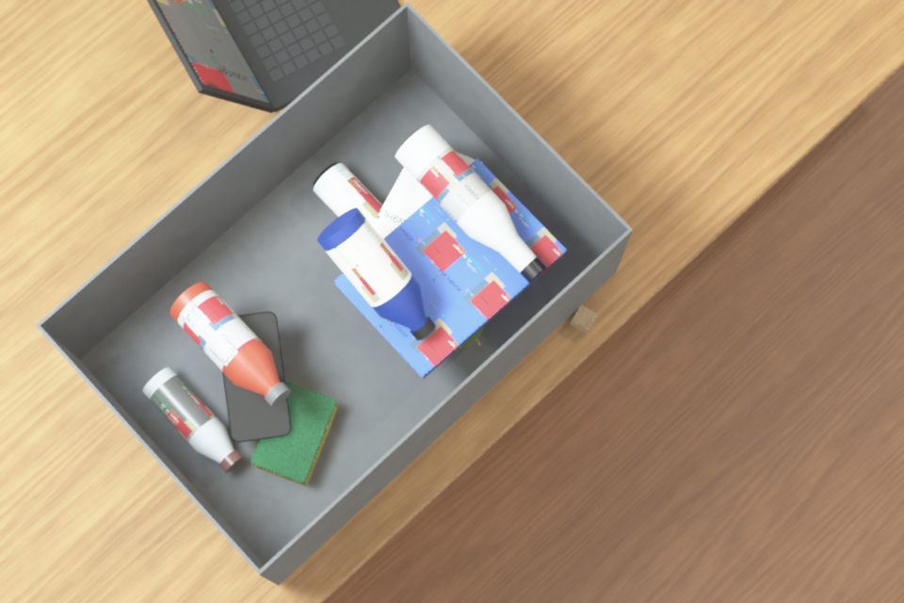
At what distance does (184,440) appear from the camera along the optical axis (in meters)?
2.174

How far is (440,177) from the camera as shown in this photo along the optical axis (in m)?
2.072

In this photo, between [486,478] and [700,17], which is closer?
[700,17]

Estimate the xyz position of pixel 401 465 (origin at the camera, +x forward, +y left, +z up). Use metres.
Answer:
(2.119, 0.064, -0.208)

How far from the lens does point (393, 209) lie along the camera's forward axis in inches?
84.75

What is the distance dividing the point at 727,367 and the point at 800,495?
24.1 cm

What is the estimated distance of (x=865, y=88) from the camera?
2.283 m

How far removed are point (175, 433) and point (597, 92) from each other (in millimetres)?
728

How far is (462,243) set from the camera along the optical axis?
211.6cm

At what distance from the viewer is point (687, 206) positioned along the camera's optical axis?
7.369 ft

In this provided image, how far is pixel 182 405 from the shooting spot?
2135 millimetres

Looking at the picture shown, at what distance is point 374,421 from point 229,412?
19.1 centimetres

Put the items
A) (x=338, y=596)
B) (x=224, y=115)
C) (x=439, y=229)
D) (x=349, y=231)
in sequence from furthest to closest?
(x=338, y=596) → (x=224, y=115) → (x=439, y=229) → (x=349, y=231)

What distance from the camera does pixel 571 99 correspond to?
7.480 feet

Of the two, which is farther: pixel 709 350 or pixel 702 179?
pixel 709 350

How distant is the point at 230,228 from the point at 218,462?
0.318m

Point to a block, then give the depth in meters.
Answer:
[584,318], 2.186 meters

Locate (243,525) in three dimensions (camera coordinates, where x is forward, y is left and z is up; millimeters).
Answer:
(2149, 268, -287)
